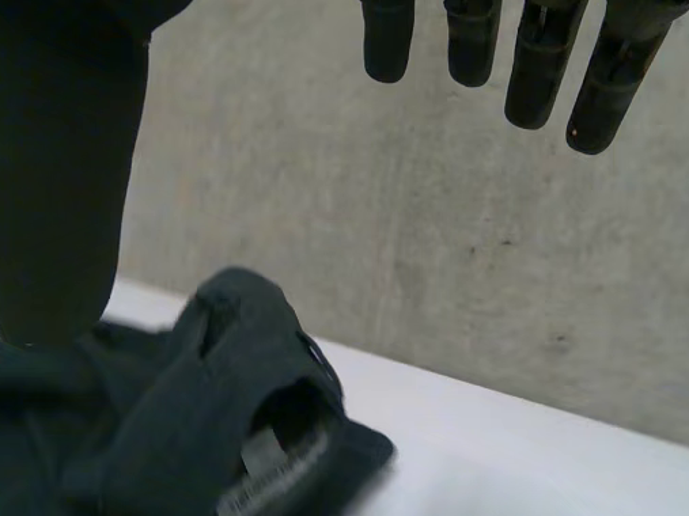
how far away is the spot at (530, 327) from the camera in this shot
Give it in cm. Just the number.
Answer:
58.2
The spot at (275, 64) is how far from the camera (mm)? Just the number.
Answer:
685
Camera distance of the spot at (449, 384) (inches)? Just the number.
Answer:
23.6
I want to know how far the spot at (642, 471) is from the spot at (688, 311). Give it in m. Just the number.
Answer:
0.164
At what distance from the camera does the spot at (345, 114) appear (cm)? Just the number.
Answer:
65.0
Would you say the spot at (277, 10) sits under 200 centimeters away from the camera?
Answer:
Yes.
